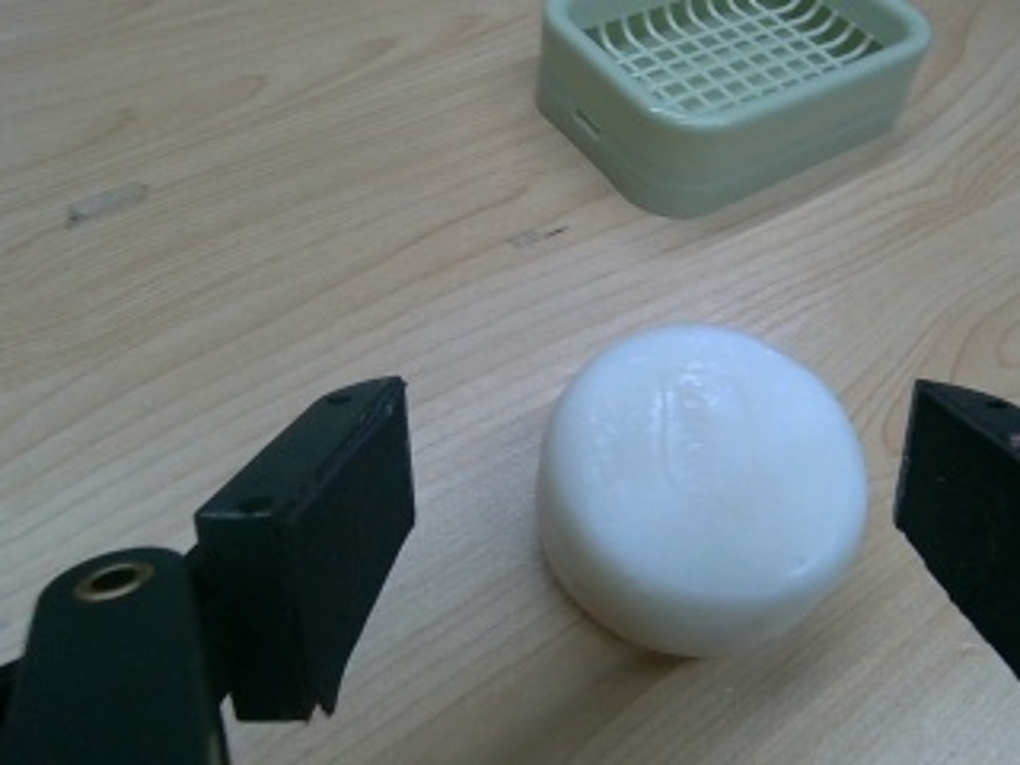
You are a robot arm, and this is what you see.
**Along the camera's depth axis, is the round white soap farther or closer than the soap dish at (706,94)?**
closer

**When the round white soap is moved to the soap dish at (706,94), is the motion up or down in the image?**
up

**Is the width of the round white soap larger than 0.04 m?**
yes

